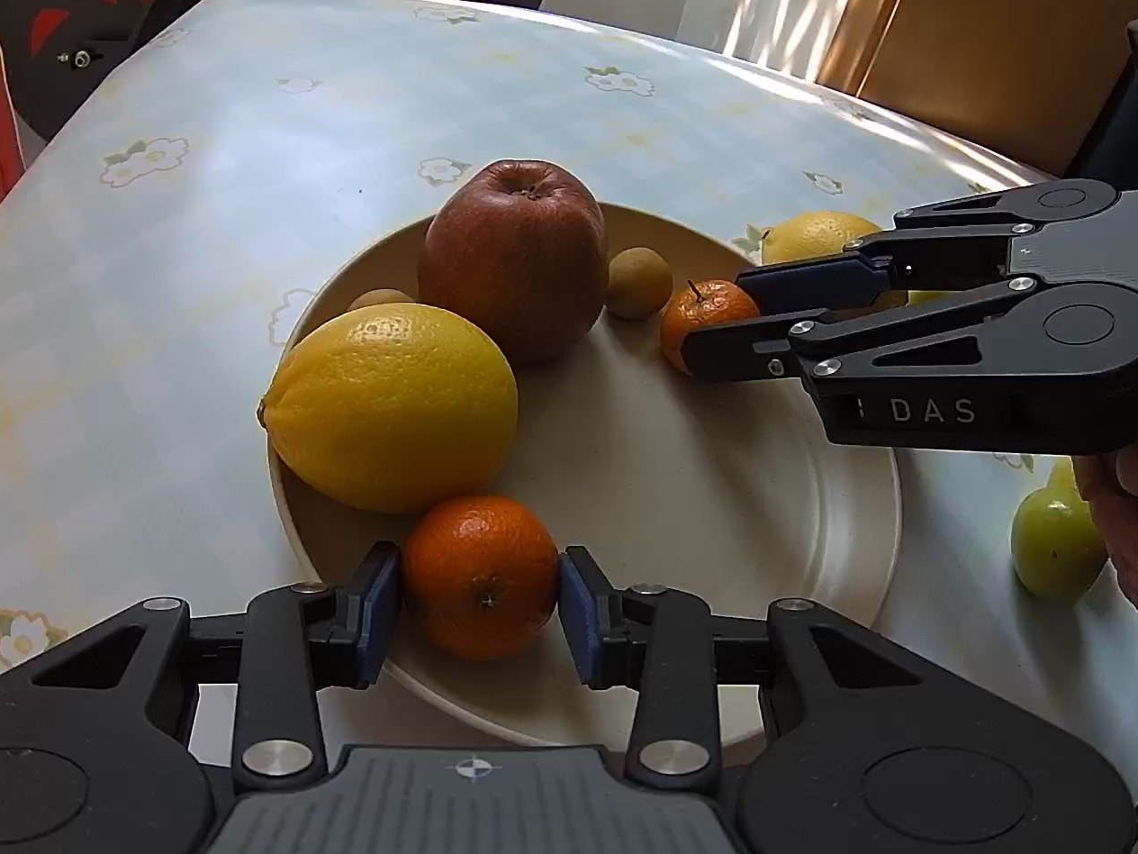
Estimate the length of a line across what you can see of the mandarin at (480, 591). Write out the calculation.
True span ≈ 3.9 cm
Edge pixels: (480, 495), (480, 660)
Span in the image = 660 - 495 = 165 px
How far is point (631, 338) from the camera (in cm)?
24.5
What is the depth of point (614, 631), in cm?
10.5
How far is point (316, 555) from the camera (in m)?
0.16
